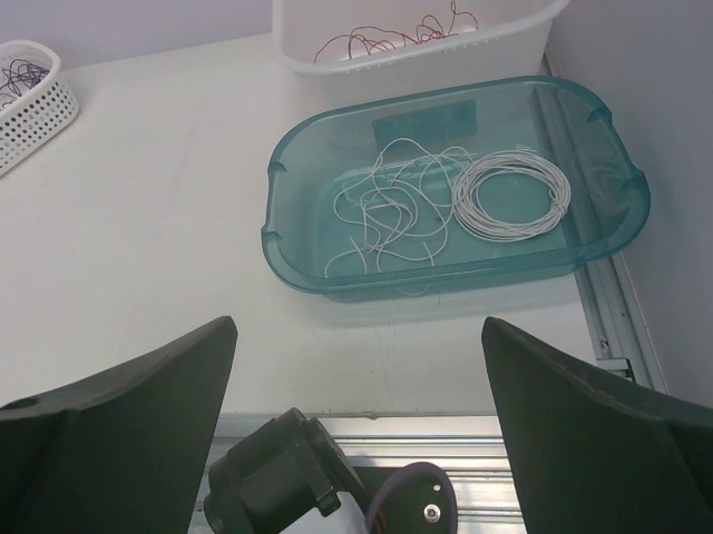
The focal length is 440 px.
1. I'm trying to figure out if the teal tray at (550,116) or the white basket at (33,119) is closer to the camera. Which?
the teal tray
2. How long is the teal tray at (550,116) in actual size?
36.3 centimeters
